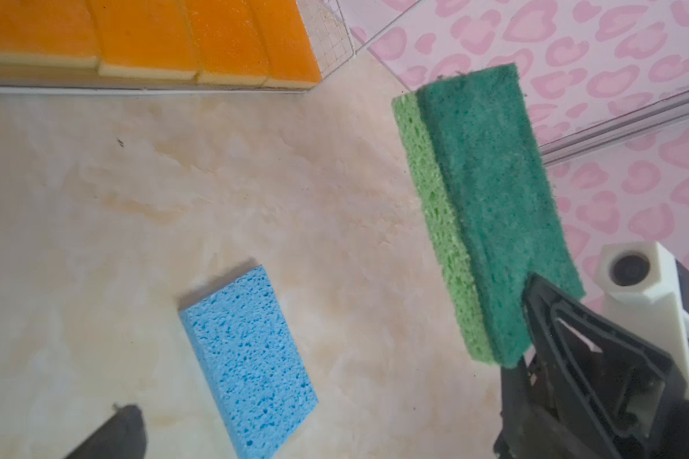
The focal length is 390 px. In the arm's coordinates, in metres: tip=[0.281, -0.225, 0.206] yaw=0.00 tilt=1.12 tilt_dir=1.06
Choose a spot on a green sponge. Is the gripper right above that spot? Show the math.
Green sponge: pixel (483, 221)
Spot straight below the gripper: (72, 416)
Offset right in the image ≈ 0.077 m
Offset up in the image ≈ 0.070 m
Image right, in the arm's axes = (cos(yaw), sin(yaw)) = (cos(0.00), sin(0.00)) = (1.000, 0.000)
Image up, in the arm's axes = (-sin(yaw), cos(yaw)) = (0.000, 1.000)
Move = offset right · image right + offset up · image up = 0.077 · (1.000, 0.000) + 0.070 · (0.000, 1.000) = (0.077, 0.070) m
New position = tip + move = (0.281, -0.225) + (0.077, 0.070) = (0.358, -0.155) m
Length of the move = √(0.077² + 0.070²) = 0.104 m
Lined up (within 0.02 m)? 0.104 ≥ 0.02, so no
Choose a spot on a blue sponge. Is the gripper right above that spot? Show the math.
Blue sponge: pixel (247, 365)
Spot straight below the gripper: (72, 416)
Offset right in the image ≈ 0.105 m
Offset up in the image ≈ 0.029 m
Image right, in the arm's axes = (cos(yaw), sin(yaw)) = (cos(0.00), sin(0.00)) = (1.000, 0.000)
Image up, in the arm's axes = (-sin(yaw), cos(yaw)) = (0.000, 1.000)
Move = offset right · image right + offset up · image up = 0.105 · (1.000, 0.000) + 0.029 · (0.000, 1.000) = (0.105, 0.029) m
New position = tip + move = (0.281, -0.225) + (0.105, 0.029) = (0.386, -0.196) m
Length of the move = √(0.105² + 0.029²) = 0.109 m
Lined up (within 0.02 m)? 0.109 ≥ 0.02, so no
